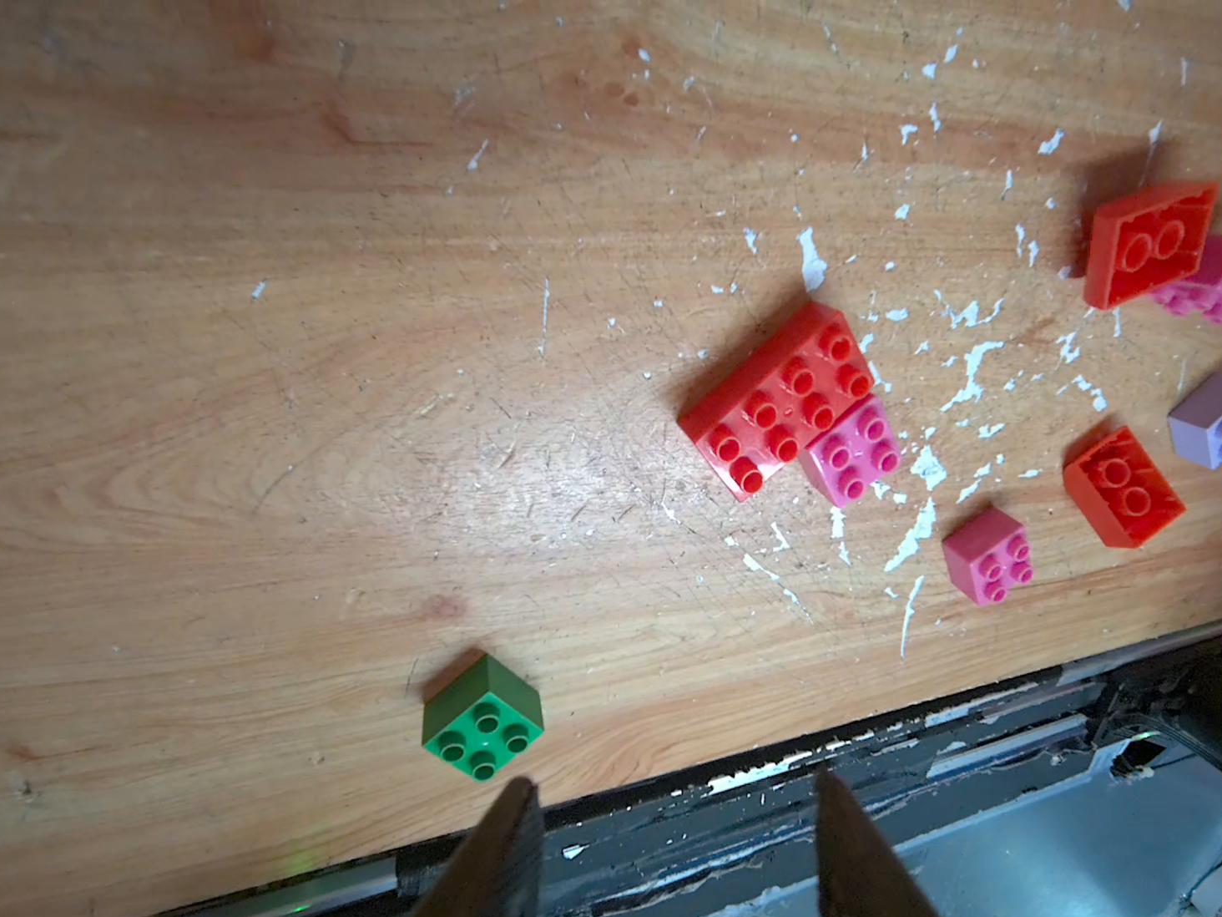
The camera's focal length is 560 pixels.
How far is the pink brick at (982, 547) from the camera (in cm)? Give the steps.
Physical span ≈ 3.6 cm
Edges: (966, 524), (1012, 588)
Span in the image = √((1012 - 966)² + (588 - 524)²) = 79 px
Depth = focal length × physical span / span in the image = 560 × 3.6 / 79 = 25.5 cm
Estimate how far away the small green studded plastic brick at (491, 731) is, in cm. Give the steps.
Physical span ≈ 3.5 cm
Edges: (451, 683), (513, 758)
Span in the image = √((513 - 451)² + (758 - 683)²) = 97 px
Depth = focal length × physical span / span in the image = 560 × 3.5 / 97 = 20.2 cm
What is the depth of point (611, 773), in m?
0.267
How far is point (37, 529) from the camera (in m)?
0.154
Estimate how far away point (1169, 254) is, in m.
0.215
